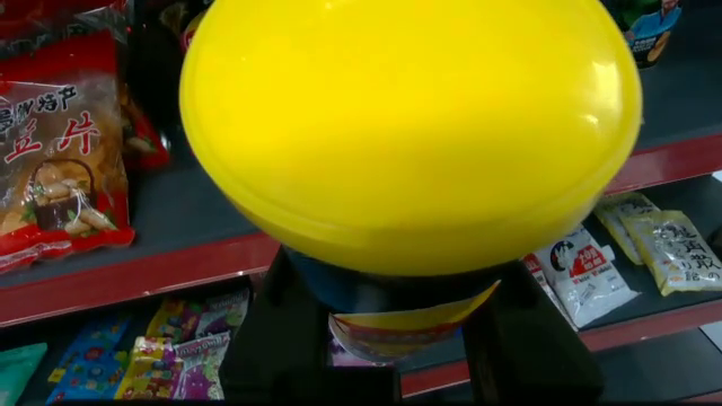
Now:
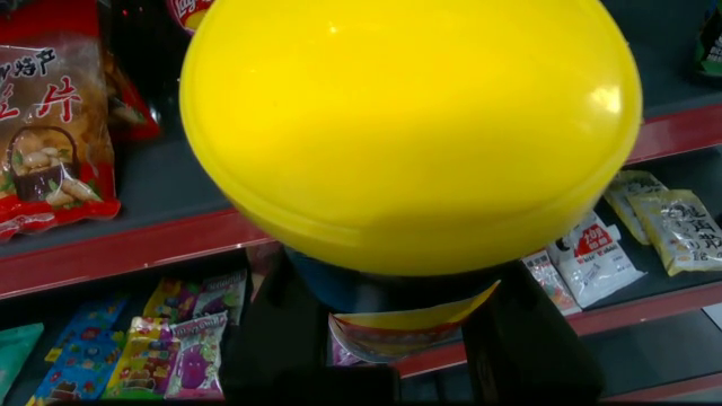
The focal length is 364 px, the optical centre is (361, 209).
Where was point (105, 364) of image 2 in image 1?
[108, 385]
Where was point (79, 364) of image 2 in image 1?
[83, 385]
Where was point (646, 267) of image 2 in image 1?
[640, 287]
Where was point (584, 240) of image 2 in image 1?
[579, 261]
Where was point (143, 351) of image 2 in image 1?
[146, 371]
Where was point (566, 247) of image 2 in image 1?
[562, 267]
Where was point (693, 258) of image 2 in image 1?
[685, 278]
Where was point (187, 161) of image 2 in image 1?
[197, 190]
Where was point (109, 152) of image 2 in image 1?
[124, 182]
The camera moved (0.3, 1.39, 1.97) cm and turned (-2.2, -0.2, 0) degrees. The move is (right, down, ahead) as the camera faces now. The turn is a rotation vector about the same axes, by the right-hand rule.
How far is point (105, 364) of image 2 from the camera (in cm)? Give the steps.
In image 1: (108, 385)
Lens distortion: small
Corrected for the turn = (108, 385) rotated by (2.2, 0.2, 0) degrees = (114, 368)
Disparity in x = 114 - 105 = 9 px, too small to triangulate
Depth ≈ 65.0 cm
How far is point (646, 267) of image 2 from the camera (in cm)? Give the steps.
In image 1: (640, 287)
Lens distortion: small
Corrected for the turn = (640, 287) rotated by (2.2, 0.2, 0) degrees = (640, 273)
Disparity in x = 640 - 646 = -6 px, too small to triangulate
Depth ≈ 66.8 cm
